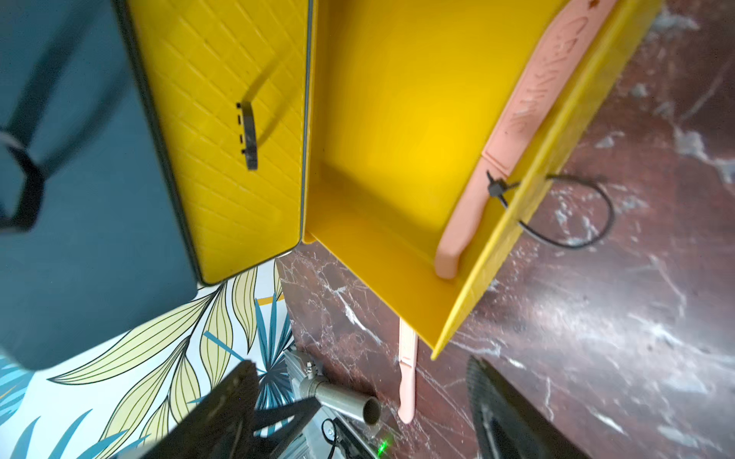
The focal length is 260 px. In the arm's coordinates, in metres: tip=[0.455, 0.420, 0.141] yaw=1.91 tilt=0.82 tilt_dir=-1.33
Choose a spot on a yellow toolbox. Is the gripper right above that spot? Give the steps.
Yellow toolbox: at (386, 80)
Where the gripper would land: (497, 257)
Gap right in the picture: about -0.094 m
Gap up in the picture: about 0.103 m
Picture right, in the arm's axes = (cos(yaw), sin(yaw)) = (cos(1.91), sin(1.91)) = (-0.333, 0.943)
Picture up, in the arm's axes = (-sin(yaw), cos(yaw)) = (-0.943, -0.333)
Move = gap right * picture right + gap up * picture up = -0.094 * (-0.333, 0.943) + 0.103 * (-0.943, -0.333) = (-0.066, -0.123) m
Target = tip + move = (0.455, 0.420) + (-0.066, -0.123) = (0.389, 0.297) m
Length of the move = sqrt((-0.066)^2 + (-0.123)^2) = 0.140 m
Lined up (within 0.02 m)? 0.140 >= 0.02, so no
